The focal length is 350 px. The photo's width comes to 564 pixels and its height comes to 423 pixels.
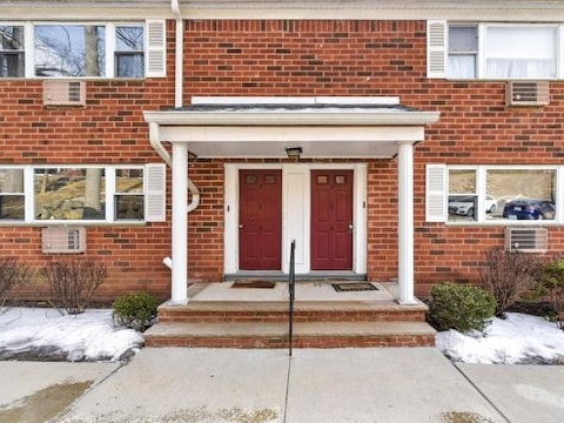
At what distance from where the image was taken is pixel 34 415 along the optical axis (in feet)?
10.9

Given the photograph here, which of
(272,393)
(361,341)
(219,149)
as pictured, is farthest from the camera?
(219,149)

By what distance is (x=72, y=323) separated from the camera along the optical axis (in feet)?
17.6

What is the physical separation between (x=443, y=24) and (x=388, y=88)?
1.51 m

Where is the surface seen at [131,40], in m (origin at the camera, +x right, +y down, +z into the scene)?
(-2.75, -3.13, 6.60)

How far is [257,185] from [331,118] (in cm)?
242

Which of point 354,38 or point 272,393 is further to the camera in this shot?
point 354,38

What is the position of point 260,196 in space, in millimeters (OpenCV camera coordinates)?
(-402, -277, 6662)

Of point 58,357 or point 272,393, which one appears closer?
point 272,393

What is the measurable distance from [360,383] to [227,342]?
177 centimetres

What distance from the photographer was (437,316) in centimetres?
486

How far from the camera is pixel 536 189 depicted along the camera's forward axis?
617 centimetres

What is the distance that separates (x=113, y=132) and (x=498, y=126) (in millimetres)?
6960

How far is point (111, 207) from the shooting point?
6.57 metres

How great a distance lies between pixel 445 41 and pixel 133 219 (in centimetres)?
654

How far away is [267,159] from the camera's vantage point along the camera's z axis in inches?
257

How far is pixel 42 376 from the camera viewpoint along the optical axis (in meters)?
4.05

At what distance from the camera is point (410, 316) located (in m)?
4.78

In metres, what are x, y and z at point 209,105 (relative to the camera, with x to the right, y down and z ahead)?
(-1.20, -1.78, 5.95)

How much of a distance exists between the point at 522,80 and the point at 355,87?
2.94 m

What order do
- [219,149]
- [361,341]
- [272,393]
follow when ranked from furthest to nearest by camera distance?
1. [219,149]
2. [361,341]
3. [272,393]

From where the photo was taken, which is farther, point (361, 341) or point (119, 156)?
point (119, 156)

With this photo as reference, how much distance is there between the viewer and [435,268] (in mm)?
6196
